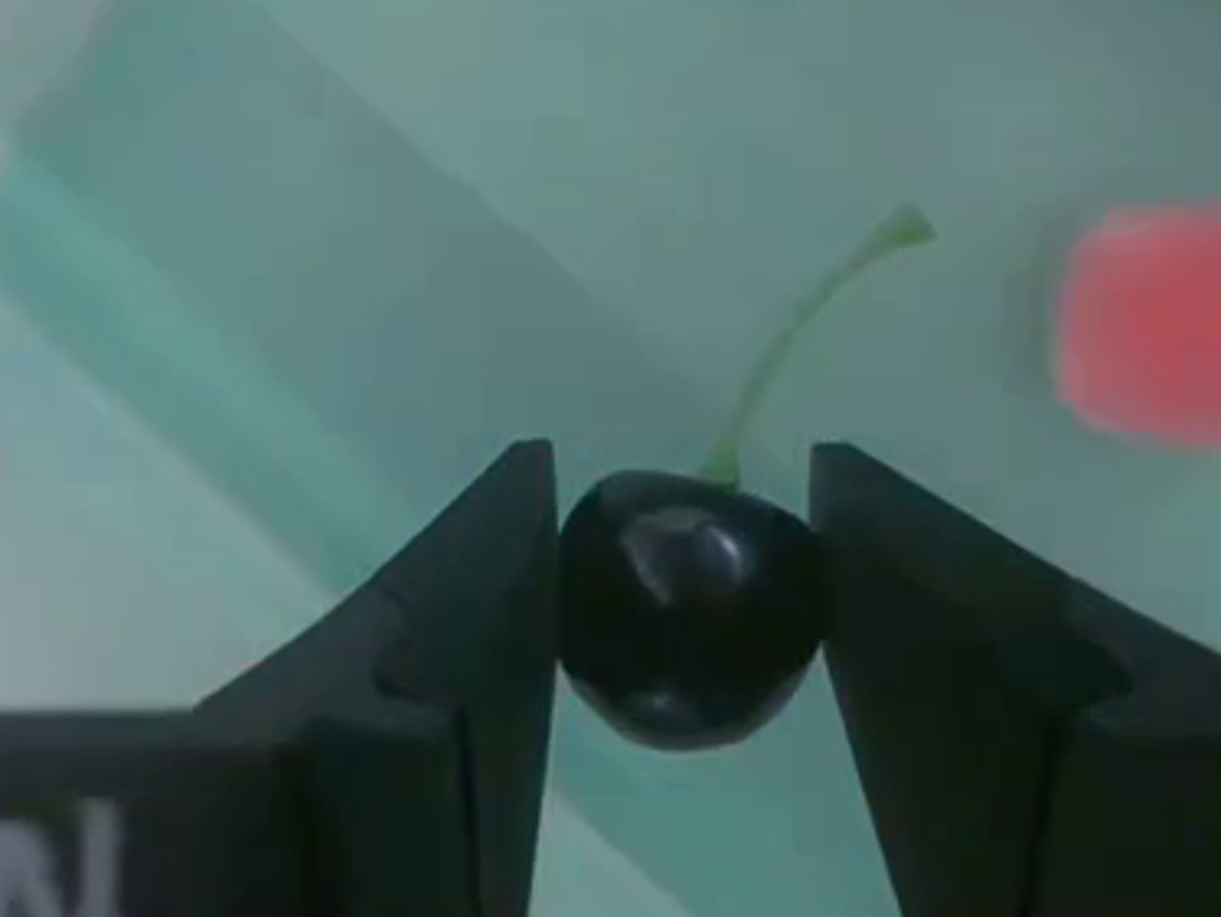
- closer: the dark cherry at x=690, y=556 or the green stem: the dark cherry
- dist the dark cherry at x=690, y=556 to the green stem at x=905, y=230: 9 cm
